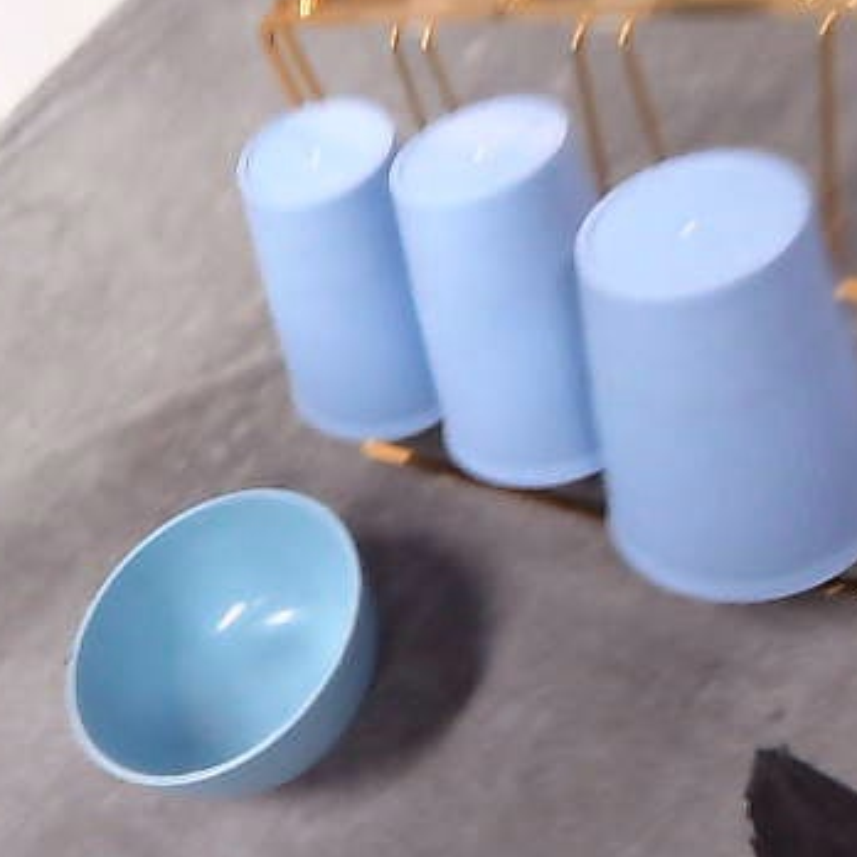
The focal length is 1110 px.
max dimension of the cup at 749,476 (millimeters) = 125
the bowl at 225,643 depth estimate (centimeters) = 44.3
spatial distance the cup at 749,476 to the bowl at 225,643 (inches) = 8.7
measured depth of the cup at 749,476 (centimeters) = 29.5
